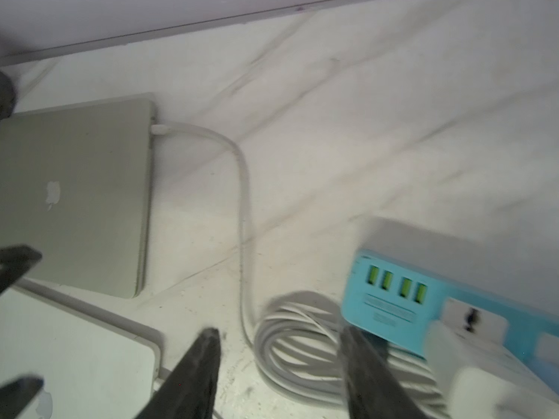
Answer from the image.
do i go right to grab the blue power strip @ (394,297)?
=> Yes.
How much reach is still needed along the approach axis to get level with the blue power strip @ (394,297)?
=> 70 millimetres in the pointing direction.
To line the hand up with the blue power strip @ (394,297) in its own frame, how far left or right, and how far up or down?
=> Go 83 millimetres to the right and 52 millimetres down.
